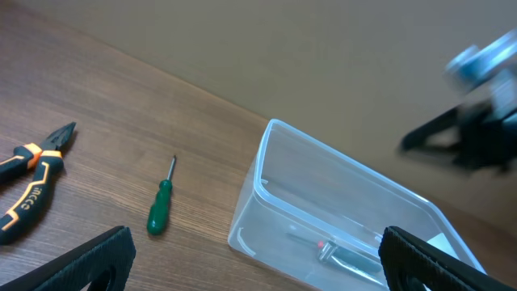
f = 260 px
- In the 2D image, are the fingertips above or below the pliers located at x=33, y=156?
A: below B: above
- A
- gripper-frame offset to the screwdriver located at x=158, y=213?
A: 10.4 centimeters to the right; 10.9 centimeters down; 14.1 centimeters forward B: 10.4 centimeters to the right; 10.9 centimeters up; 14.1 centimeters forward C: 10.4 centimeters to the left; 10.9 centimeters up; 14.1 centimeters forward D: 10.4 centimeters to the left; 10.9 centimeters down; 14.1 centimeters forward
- D
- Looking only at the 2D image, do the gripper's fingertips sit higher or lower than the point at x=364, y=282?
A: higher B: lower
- A
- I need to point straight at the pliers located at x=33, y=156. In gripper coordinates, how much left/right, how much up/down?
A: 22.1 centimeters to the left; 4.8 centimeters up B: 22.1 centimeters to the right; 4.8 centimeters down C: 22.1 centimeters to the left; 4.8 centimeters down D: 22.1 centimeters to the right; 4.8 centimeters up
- C
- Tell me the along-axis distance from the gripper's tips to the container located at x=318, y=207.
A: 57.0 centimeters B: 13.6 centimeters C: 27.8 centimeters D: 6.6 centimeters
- C
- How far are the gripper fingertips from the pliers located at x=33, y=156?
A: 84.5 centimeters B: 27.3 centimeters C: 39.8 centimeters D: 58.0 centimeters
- B
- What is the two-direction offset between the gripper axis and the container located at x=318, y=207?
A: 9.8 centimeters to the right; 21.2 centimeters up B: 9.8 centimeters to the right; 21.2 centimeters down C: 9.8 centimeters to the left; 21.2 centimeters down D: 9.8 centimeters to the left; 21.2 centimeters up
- B
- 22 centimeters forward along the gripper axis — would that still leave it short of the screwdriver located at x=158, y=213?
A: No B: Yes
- A
